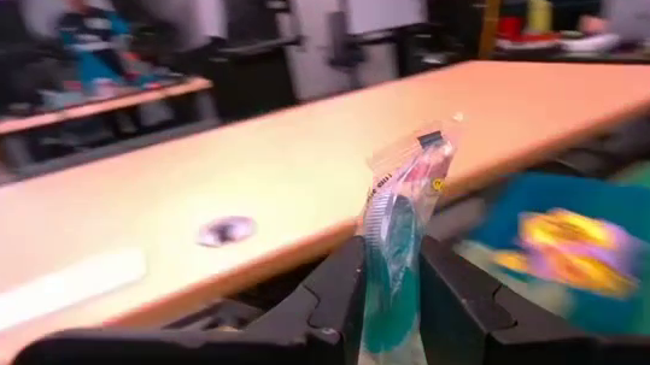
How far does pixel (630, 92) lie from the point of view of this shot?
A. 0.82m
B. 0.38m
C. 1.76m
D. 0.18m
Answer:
A
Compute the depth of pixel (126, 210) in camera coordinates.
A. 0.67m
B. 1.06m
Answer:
A
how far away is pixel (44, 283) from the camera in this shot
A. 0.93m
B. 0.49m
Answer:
B
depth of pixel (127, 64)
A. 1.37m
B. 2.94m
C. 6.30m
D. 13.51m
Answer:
B
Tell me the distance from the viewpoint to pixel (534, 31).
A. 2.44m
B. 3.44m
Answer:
A
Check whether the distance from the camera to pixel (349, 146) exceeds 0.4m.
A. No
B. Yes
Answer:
B
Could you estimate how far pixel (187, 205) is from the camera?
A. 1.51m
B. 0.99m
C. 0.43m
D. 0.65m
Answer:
D
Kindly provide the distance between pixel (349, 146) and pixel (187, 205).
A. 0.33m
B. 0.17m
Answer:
A
